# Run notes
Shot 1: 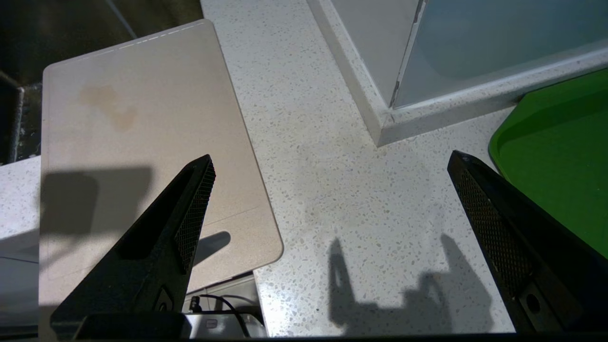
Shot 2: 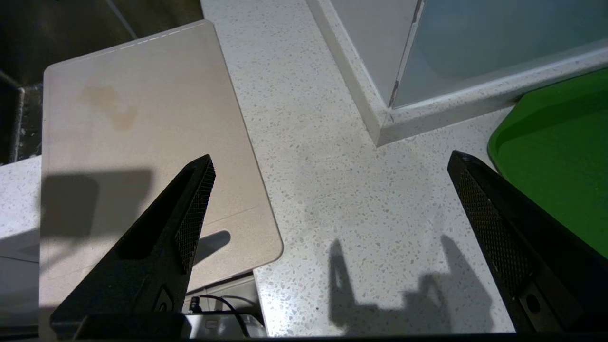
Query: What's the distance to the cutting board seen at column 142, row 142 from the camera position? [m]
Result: 0.382 metres
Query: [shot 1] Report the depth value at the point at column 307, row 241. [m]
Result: 0.315 metres
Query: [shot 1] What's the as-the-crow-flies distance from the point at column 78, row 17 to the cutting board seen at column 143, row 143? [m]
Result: 0.471 metres
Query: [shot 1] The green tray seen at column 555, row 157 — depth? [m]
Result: 0.337 metres
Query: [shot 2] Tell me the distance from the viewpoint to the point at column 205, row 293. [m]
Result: 0.312 metres
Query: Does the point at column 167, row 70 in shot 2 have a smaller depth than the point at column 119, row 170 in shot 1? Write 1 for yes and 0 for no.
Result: 0
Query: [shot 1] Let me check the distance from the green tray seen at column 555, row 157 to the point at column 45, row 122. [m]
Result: 0.633 metres
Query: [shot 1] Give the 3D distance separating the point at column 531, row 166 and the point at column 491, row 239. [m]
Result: 0.315 metres
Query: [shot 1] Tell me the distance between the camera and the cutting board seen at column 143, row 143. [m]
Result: 0.380 metres
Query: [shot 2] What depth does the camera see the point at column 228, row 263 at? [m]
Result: 0.310 metres
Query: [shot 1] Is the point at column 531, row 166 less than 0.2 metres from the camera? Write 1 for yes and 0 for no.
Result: 0
